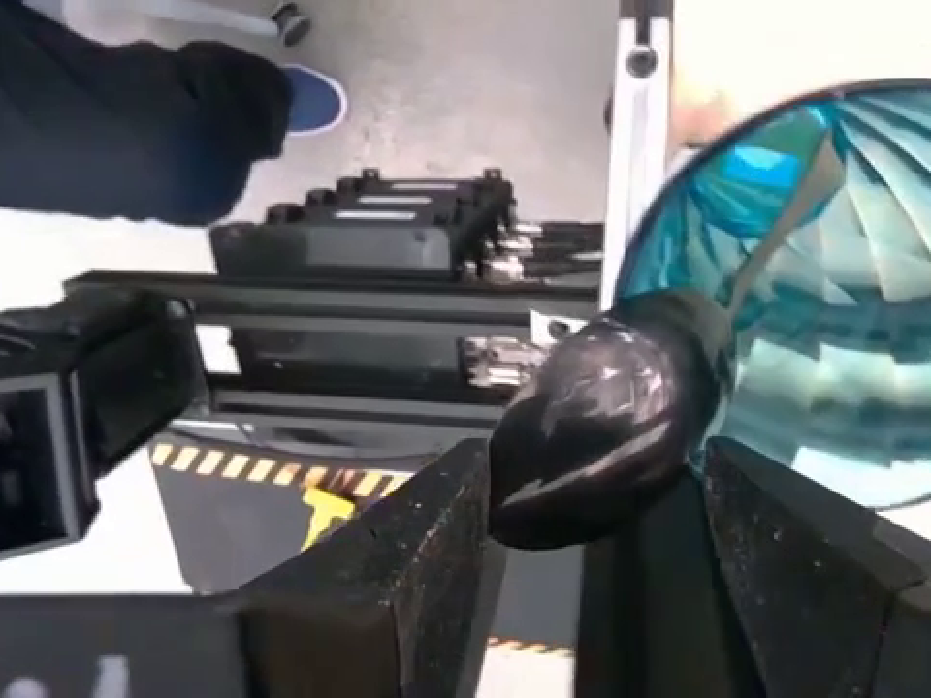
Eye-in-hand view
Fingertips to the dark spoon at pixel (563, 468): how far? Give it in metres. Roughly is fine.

0.01 m

